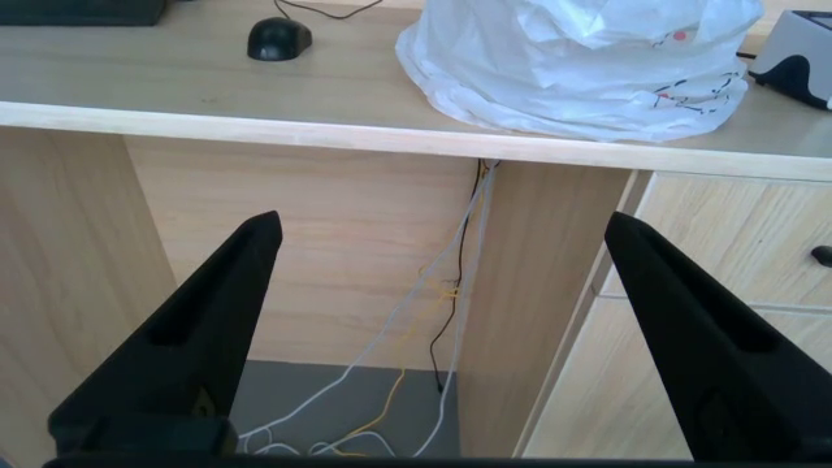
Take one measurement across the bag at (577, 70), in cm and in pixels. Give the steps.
Real span ≈ 23.7 cm
Endpoints: (406, 70), (744, 70)
Span in pixels = 744 − 406 = 338 px
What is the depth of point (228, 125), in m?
0.298
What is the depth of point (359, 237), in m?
0.909
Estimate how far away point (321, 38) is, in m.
0.467
